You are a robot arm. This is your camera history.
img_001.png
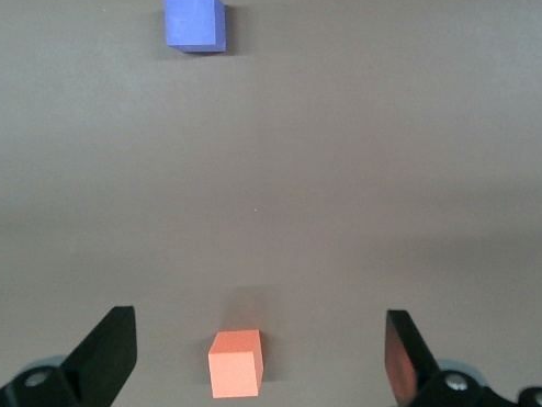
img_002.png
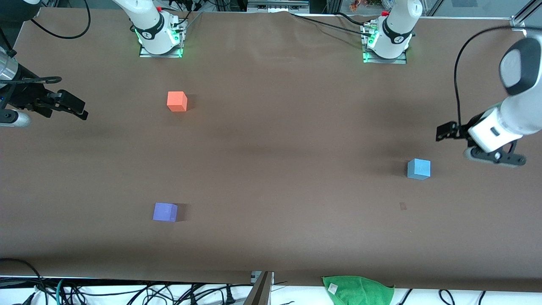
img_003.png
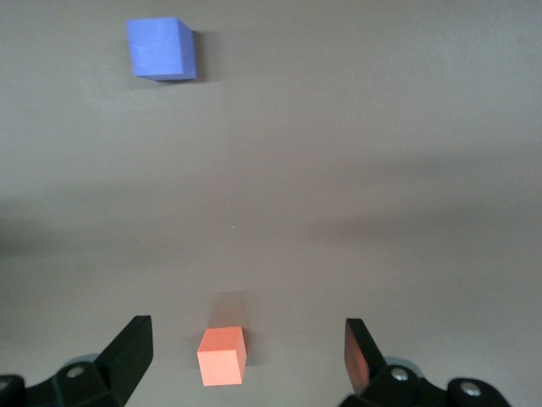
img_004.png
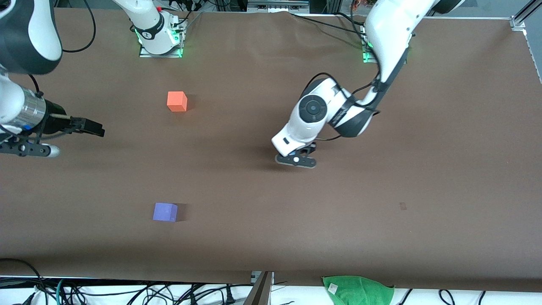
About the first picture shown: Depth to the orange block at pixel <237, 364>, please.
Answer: 552 mm
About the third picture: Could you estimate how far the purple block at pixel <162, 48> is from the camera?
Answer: 377 mm
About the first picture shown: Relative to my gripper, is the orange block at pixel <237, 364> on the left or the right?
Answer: left
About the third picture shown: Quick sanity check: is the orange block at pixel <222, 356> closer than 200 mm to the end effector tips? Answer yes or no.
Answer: no
